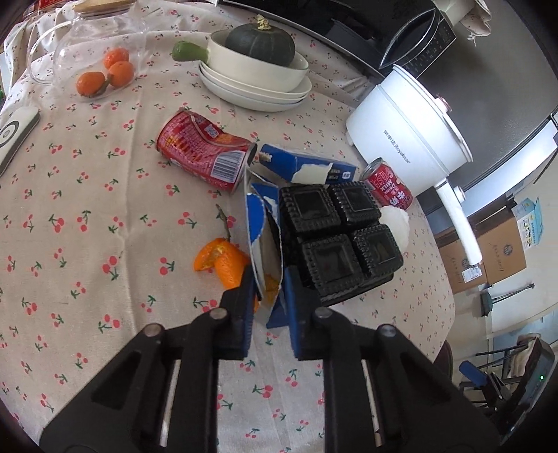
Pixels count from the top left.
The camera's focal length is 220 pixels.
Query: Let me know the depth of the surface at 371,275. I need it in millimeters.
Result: About 157 mm.
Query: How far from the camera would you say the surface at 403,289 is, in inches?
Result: About 9.7 in.
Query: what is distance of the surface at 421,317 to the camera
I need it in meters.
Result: About 0.241 m.
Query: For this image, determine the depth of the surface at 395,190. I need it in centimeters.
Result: About 28.0 cm.
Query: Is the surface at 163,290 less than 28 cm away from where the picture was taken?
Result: Yes.
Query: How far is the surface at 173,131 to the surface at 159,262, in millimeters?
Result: About 103 mm.
